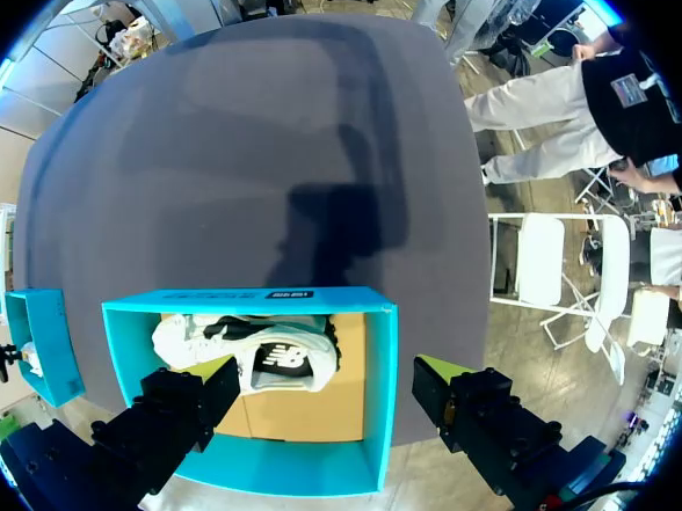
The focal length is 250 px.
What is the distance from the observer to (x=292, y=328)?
11.73 inches

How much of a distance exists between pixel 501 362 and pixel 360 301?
155.6cm

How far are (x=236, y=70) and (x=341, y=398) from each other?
0.653 m

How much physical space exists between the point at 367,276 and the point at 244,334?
0.197 m

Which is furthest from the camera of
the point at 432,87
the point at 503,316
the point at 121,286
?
the point at 503,316

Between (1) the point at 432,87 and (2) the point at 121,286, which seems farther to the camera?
(1) the point at 432,87

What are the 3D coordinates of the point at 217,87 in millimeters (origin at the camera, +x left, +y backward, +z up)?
(236, -355, 338)

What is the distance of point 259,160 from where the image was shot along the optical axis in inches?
14.20

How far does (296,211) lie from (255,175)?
91 mm

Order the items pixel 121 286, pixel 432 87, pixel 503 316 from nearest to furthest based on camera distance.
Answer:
pixel 121 286
pixel 432 87
pixel 503 316

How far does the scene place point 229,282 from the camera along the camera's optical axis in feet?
1.164

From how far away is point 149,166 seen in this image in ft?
1.126

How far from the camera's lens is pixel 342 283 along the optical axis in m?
0.369

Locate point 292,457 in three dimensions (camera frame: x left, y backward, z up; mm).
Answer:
(77, -308, -344)

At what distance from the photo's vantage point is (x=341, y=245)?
0.369m

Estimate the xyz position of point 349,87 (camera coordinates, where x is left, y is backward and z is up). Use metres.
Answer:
(-0.020, -0.374, 0.310)

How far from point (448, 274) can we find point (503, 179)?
102.9cm

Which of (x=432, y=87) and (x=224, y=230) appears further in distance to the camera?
(x=432, y=87)

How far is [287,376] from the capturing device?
0.291m

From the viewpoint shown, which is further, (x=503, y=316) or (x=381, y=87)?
(x=503, y=316)

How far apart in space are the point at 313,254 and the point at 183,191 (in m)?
0.254

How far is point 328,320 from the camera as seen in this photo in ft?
1.185

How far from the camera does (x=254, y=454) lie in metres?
0.300
